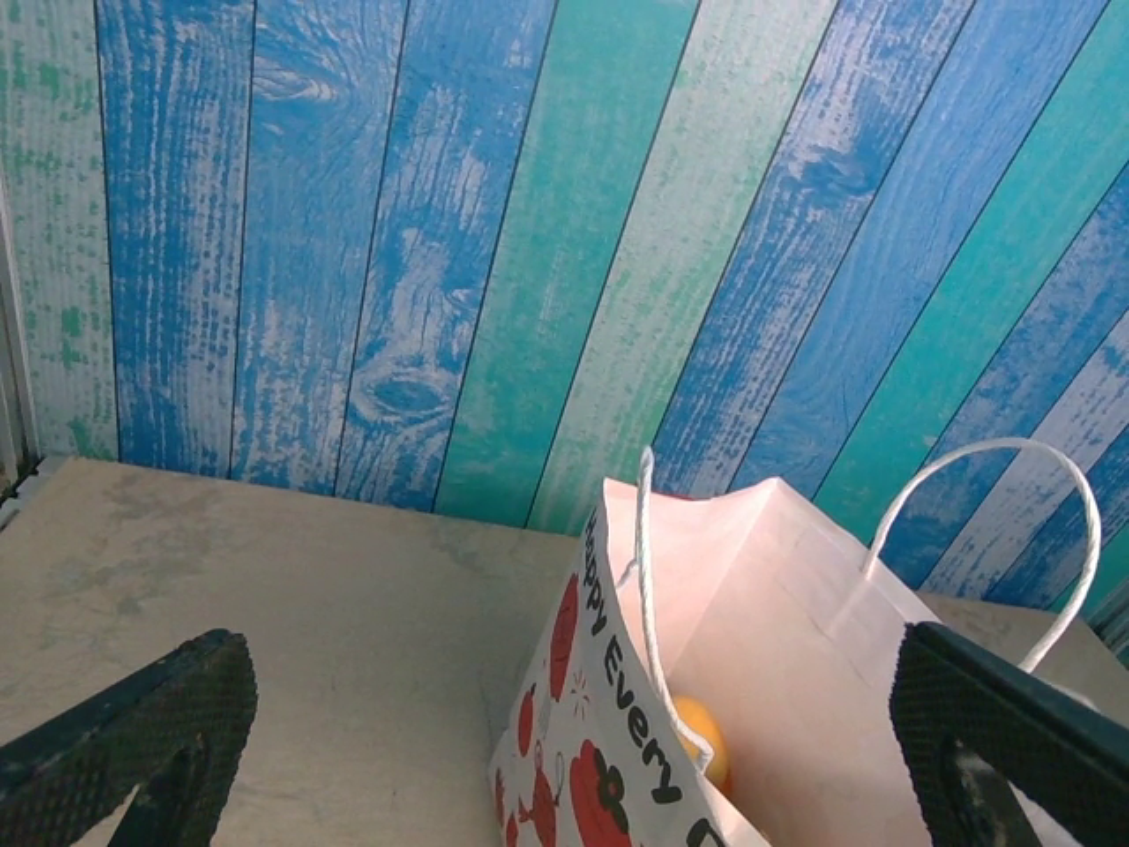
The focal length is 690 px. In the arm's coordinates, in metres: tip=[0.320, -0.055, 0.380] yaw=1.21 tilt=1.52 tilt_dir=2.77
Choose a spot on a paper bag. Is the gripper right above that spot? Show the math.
Paper bag: at (775, 599)
Going straight down, the gripper lands: below the picture
Gap right in the picture ≈ 0.160 m
Gap up in the picture ≈ 0.209 m
Picture right, in the arm's axes = (cos(yaw), sin(yaw)) = (cos(1.21), sin(1.21)) = (0.353, 0.936)
Picture up, in the arm's axes = (-sin(yaw), cos(yaw)) = (-0.936, 0.353)
Move = gap right · picture right + gap up · picture up = 0.160 · (0.353, 0.936) + 0.209 · (-0.936, 0.353) = (-0.139, 0.224) m
Goal = tip + move = (0.320, -0.055) + (-0.139, 0.224) = (0.181, 0.169) m
Distance to move = √((-0.139)² + 0.224²) = 0.264 m
Lined up (within 0.02 m)? 0.264 ≥ 0.02, so no
